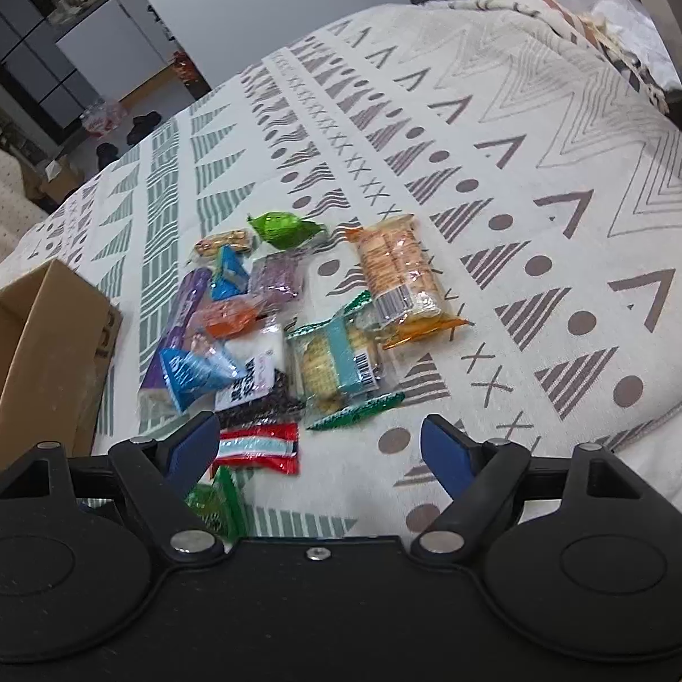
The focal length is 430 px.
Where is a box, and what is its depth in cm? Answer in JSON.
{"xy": [36, 365], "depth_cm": 28.4}
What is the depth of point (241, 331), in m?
0.288
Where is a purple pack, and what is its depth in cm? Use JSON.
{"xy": [194, 285], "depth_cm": 32.4}
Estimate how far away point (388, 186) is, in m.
0.331
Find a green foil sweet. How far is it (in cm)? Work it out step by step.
Location: (285, 231)
Endpoints: (255, 231), (322, 231)
Span in pixels = 322 - 255 = 67 px
Actual span ~ 5.2 cm
Depth = focal length * actual span / span in pixels = 430 * 5.2 / 67 = 33.4 cm
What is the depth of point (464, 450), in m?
0.100
